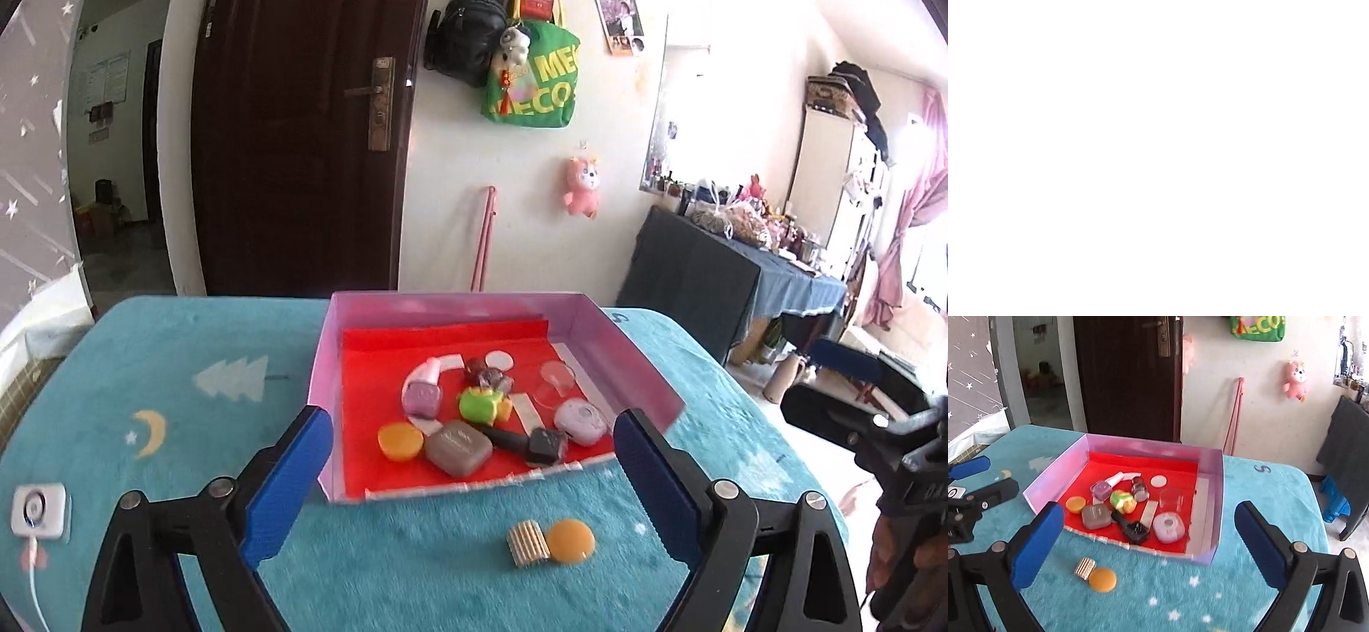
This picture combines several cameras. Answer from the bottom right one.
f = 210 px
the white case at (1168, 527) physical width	4.7 centimeters
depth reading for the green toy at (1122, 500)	34.3 centimeters
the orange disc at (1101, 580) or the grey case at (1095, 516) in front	The orange disc
